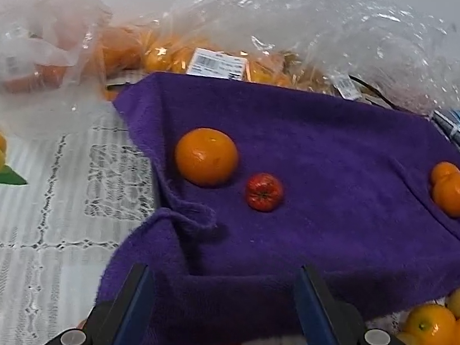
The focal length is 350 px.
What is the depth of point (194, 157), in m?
0.213
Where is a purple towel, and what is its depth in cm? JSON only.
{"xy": [359, 214], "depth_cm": 24.5}
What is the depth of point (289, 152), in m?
0.286
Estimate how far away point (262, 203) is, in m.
0.217
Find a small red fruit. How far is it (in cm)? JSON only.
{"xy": [262, 188], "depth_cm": 21.5}
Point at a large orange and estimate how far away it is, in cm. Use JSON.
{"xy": [207, 156], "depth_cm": 21.3}
